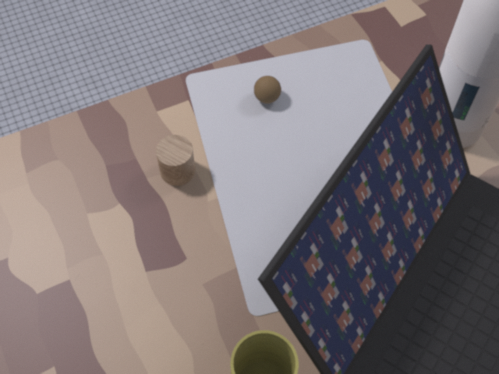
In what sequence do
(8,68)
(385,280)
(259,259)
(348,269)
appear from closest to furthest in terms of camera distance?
(348,269) < (385,280) < (259,259) < (8,68)

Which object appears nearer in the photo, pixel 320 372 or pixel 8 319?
pixel 320 372

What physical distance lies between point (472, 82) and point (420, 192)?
14.9 cm

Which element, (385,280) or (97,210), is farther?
(97,210)

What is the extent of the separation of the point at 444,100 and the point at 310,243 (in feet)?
0.93

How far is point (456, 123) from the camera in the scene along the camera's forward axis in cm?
94.5

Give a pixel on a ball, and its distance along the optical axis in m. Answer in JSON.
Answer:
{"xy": [267, 89], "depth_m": 0.996}

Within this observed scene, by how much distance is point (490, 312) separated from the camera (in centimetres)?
86.0

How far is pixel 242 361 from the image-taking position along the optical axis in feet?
2.64

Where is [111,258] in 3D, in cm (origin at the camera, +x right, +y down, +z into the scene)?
(-17.6, 9.1, 90.7)

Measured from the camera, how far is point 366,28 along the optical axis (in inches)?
43.41

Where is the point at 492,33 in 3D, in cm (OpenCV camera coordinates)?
(27.2, -17.2, 79.6)

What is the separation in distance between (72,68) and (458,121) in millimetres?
1289

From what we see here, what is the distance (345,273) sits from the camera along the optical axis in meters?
0.78

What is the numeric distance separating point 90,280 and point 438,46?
0.62m

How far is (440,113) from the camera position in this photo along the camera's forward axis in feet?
2.85

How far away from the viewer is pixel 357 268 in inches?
31.28

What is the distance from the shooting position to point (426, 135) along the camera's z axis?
852 mm
